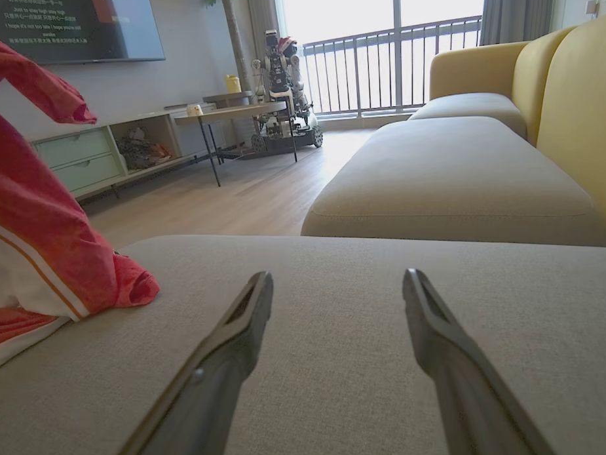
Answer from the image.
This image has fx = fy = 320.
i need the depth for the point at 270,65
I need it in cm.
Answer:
256.5 centimeters.
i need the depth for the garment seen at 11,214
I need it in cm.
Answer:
32.6 centimeters.
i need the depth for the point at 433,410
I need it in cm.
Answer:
19.0 centimeters.
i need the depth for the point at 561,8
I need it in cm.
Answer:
194.6 centimeters.
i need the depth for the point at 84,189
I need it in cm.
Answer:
197.8 centimeters.
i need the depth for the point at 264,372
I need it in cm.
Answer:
24.2 centimeters.
